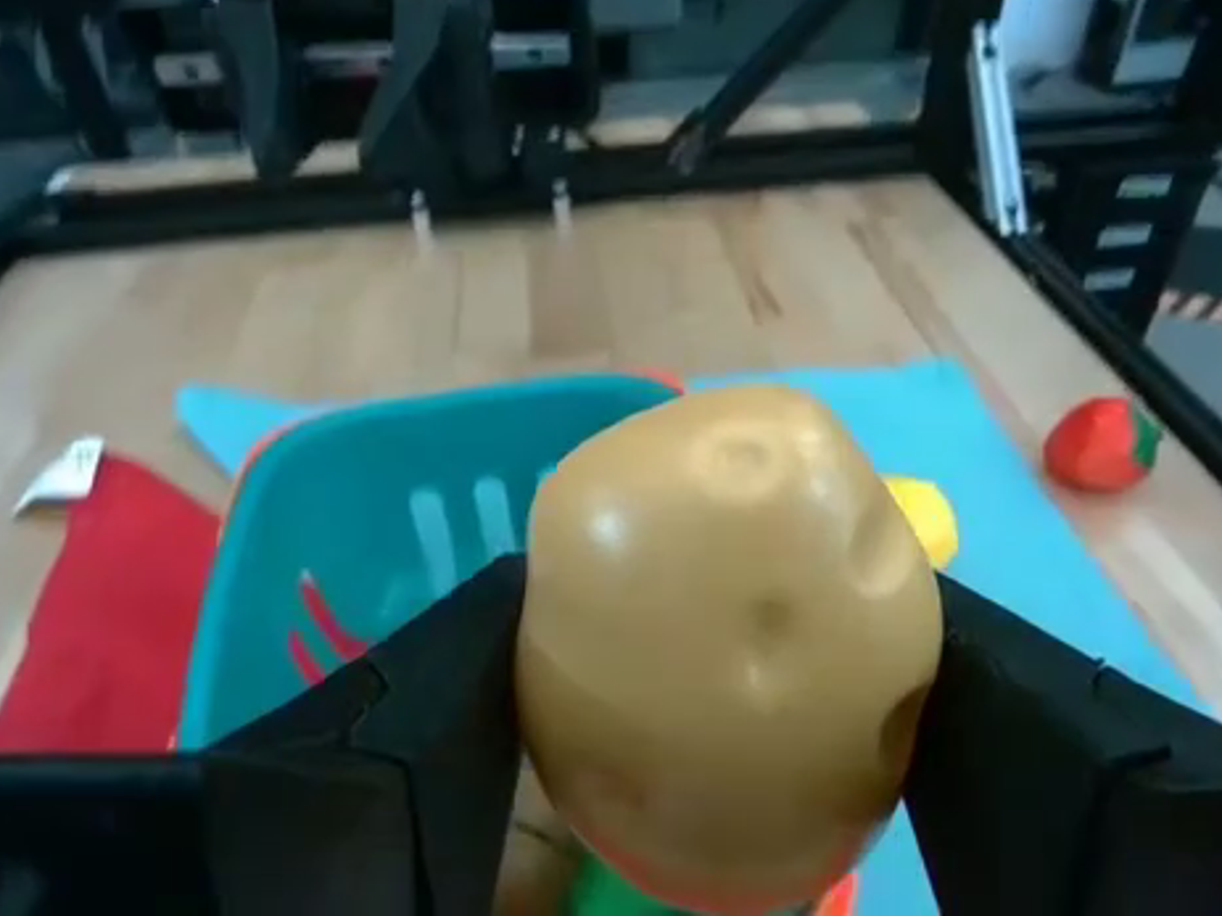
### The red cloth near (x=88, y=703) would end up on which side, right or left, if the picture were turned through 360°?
Left

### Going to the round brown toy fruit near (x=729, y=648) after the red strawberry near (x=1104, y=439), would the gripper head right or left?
Left

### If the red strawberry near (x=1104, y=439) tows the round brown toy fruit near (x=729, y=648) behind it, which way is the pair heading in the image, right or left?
Right

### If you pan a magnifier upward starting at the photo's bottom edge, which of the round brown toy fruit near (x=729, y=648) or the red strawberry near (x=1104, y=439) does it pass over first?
The round brown toy fruit

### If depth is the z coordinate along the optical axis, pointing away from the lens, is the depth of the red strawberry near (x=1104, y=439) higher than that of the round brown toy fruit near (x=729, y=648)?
Yes

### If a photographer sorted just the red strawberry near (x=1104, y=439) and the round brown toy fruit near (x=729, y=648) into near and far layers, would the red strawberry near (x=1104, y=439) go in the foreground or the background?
The background

